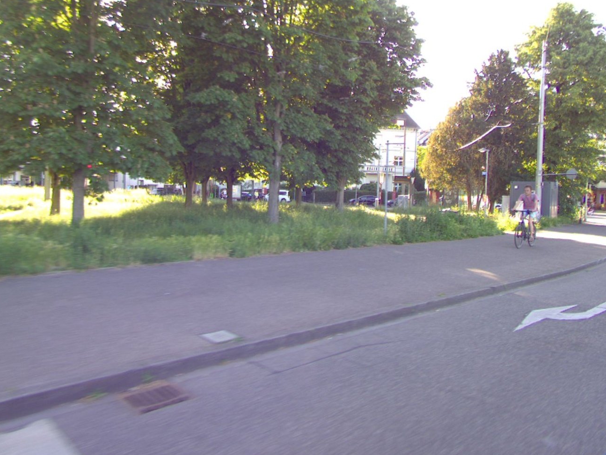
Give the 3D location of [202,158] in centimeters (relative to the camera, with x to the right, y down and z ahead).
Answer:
(-509, -338, 2300)

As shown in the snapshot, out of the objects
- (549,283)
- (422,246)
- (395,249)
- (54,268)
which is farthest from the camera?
(422,246)

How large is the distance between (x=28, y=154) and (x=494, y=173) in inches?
1197

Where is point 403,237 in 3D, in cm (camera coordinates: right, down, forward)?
(301, 29, 1451)

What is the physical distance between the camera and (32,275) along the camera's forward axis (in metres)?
7.04

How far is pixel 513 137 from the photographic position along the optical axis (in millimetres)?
32923

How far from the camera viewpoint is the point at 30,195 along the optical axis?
117 feet

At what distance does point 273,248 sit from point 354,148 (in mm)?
13504

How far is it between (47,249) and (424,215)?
1166 cm

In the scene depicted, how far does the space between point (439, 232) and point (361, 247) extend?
4791 mm

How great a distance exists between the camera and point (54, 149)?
1205 cm

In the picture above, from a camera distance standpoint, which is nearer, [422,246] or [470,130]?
[422,246]

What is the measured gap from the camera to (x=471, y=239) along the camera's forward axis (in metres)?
15.9

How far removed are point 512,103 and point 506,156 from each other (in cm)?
354

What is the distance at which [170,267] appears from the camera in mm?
8358

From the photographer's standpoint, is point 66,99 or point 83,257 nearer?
point 83,257

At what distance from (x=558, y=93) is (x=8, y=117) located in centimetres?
3267

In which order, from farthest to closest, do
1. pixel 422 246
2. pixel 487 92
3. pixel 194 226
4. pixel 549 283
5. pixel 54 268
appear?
pixel 487 92, pixel 194 226, pixel 422 246, pixel 549 283, pixel 54 268

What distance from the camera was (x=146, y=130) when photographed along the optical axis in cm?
1533

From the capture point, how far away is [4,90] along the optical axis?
13.9 m

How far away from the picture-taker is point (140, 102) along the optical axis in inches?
555

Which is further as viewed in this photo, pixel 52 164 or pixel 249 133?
pixel 249 133

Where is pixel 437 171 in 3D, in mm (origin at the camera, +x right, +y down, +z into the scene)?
(10485, -4255, 37389)
